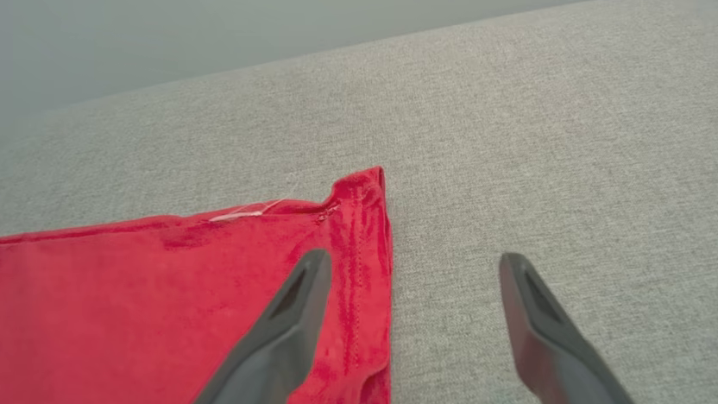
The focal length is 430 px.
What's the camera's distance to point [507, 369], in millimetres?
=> 148 millimetres
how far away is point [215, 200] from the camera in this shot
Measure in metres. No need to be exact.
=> 0.24 metres
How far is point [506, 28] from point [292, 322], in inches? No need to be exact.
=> 13 inches
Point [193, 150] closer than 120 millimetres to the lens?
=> no
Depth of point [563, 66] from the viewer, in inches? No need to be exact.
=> 11 inches
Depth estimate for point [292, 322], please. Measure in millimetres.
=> 83 millimetres
